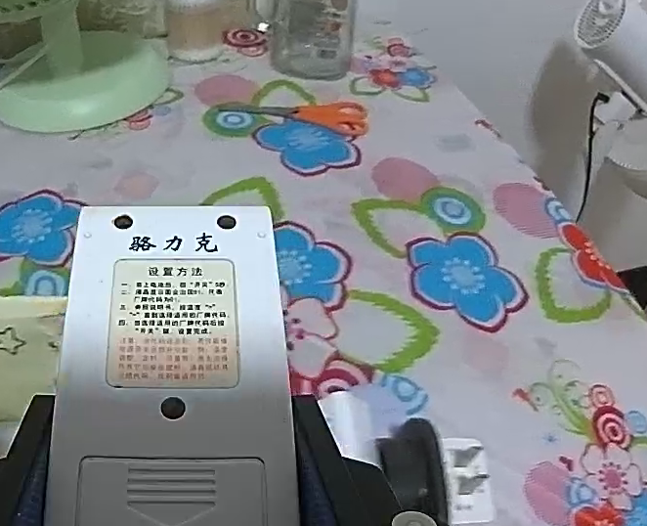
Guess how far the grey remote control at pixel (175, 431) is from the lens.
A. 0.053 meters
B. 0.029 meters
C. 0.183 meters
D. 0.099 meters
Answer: D
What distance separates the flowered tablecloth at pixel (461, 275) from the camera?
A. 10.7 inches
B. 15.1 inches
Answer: B
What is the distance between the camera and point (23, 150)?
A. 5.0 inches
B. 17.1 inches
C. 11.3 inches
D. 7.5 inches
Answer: B
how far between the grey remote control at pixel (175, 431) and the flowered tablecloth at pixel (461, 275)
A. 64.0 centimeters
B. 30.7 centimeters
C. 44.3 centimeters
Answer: B
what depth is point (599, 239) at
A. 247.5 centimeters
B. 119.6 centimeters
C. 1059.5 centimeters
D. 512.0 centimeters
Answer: B
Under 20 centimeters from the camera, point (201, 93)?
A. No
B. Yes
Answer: A
